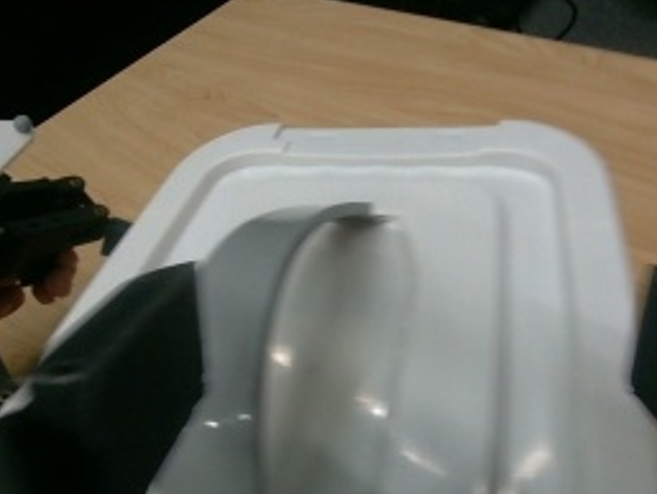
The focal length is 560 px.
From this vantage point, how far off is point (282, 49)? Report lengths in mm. 580 millimeters
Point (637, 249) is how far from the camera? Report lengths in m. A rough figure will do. 0.32 meters
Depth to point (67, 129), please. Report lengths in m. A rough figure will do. 0.56 meters
